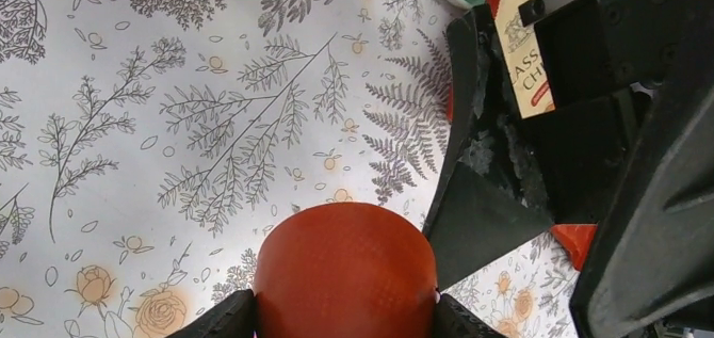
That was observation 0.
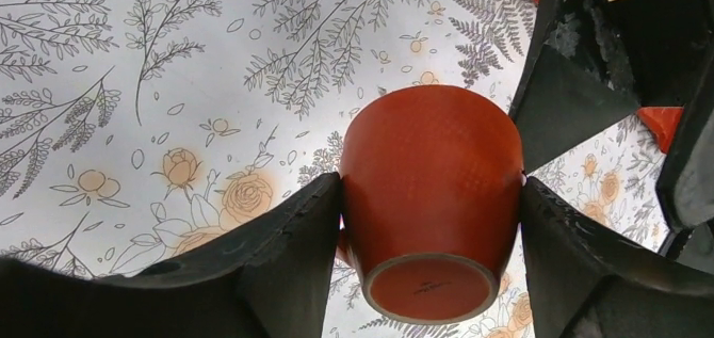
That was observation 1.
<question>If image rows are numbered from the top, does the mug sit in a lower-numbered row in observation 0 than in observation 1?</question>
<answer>no</answer>
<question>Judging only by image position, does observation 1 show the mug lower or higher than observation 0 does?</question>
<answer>higher</answer>
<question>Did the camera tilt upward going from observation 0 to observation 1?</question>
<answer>no</answer>
